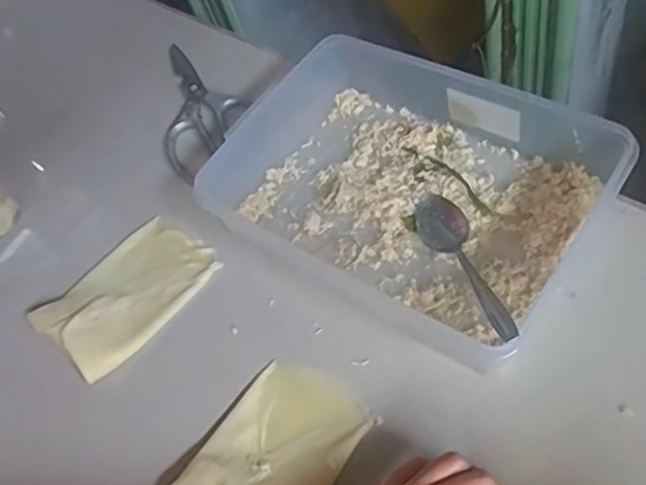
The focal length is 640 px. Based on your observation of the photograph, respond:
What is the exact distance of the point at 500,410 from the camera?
40.3 cm

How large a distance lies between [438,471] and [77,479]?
0.26 meters

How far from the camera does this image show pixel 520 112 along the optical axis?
480 millimetres

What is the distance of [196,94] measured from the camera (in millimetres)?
639

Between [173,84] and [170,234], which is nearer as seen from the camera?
[170,234]

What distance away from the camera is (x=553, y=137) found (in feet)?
1.57

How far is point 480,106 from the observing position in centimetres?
50.8

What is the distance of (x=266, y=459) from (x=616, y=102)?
2.708 ft

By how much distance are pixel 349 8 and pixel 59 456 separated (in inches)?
36.96

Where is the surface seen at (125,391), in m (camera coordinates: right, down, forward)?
(-0.145, 0.110, 0.484)

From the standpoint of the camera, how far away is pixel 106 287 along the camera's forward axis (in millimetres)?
537

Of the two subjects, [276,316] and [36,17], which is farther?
[36,17]

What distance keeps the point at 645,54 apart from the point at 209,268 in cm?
73.9

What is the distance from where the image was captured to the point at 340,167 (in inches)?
21.37

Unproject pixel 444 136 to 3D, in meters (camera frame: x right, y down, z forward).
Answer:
(0.102, -0.089, 0.537)

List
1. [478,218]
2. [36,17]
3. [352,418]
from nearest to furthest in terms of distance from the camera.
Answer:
1. [352,418]
2. [478,218]
3. [36,17]

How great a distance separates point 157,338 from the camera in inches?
19.74

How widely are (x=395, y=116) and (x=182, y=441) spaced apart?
0.32 metres

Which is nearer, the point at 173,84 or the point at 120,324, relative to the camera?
the point at 120,324

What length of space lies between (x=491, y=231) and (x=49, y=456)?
360mm

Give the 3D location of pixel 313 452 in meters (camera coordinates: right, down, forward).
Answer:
(-0.006, 0.137, 0.421)

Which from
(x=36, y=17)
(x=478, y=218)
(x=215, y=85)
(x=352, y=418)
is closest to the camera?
(x=352, y=418)

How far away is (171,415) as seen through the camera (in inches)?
18.23
